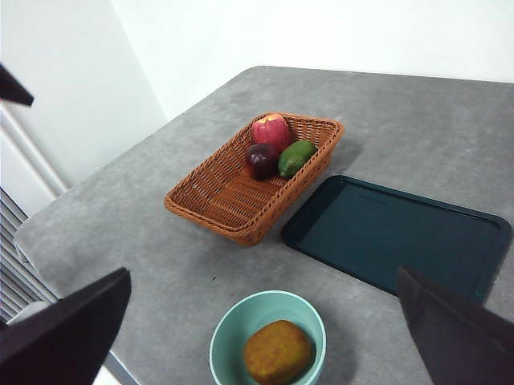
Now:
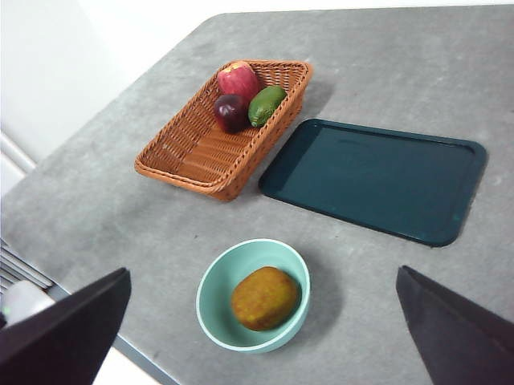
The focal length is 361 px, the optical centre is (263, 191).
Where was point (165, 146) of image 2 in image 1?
[195, 186]
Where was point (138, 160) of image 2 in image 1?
[168, 196]
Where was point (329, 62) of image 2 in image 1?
[359, 122]
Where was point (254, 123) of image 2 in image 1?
[282, 174]
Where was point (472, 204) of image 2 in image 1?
[495, 280]
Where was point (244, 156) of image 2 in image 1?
[271, 205]
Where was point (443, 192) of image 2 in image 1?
[467, 265]
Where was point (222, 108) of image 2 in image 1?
[253, 156]
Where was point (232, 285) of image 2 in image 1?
[246, 336]
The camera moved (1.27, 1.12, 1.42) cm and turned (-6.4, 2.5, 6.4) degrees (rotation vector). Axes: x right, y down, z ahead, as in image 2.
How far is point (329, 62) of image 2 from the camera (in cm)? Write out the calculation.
Match in image 1: (359, 122)
Lens distortion: small
With the camera's turn undone = (359, 122) rotated by (6.4, -2.5, -6.4) degrees = (334, 70)
Disparity in y = 70 - 62 = 8 px, too small to triangulate
Estimated depth: about 69.3 cm
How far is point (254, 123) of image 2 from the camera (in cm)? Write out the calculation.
Match in image 1: (282, 174)
Lens distortion: small
With the camera's turn undone = (282, 174) rotated by (6.4, -2.5, -6.4) degrees = (262, 132)
Disparity in y = 132 - 123 = 9 px, too small to triangulate
Estimated depth: about 57.5 cm
